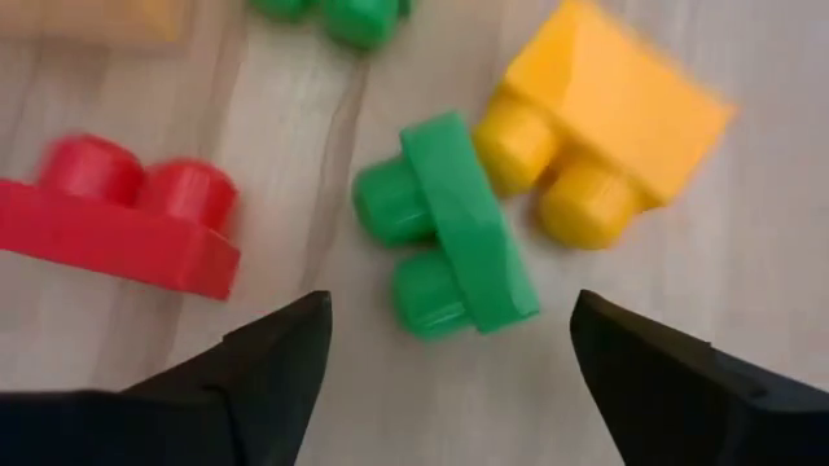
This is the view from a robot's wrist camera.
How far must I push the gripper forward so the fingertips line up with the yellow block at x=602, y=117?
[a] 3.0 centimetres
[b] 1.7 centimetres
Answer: a
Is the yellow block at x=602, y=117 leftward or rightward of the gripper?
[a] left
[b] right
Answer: b
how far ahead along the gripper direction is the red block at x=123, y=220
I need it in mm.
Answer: 11 millimetres
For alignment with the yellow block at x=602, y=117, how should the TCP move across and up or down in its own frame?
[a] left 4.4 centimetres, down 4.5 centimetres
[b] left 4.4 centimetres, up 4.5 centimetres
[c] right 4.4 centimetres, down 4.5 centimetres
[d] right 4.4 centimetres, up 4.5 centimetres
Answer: d
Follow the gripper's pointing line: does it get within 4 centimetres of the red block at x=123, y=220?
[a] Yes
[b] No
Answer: b
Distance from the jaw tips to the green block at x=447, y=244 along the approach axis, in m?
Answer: 0.013 metres
